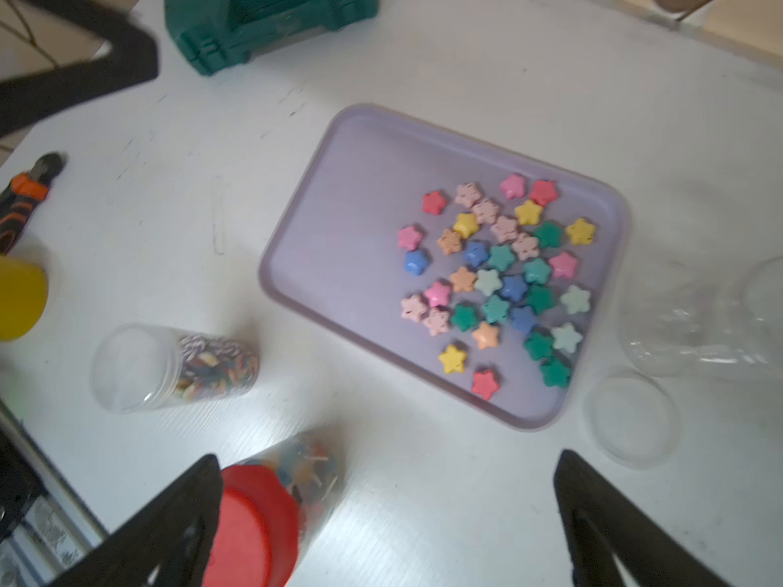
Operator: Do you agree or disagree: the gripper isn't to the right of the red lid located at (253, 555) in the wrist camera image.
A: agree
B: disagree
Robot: B
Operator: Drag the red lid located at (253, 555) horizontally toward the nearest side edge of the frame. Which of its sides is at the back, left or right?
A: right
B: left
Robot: A
